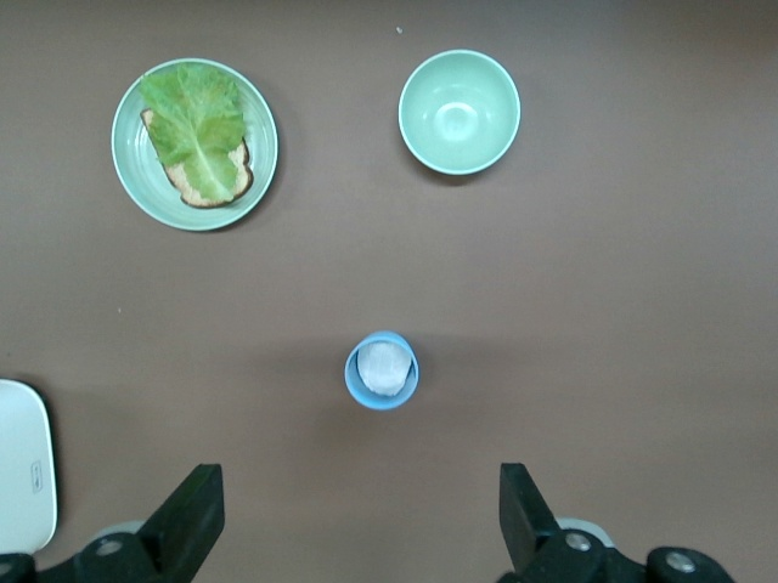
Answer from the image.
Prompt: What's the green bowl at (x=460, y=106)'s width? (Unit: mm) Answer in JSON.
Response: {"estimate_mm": 134}

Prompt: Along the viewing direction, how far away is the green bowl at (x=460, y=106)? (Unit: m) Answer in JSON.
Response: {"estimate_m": 0.557}

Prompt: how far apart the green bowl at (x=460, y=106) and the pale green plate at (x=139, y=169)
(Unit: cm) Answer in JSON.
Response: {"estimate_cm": 39.5}

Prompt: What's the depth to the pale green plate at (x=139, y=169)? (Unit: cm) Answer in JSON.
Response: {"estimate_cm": 57.0}

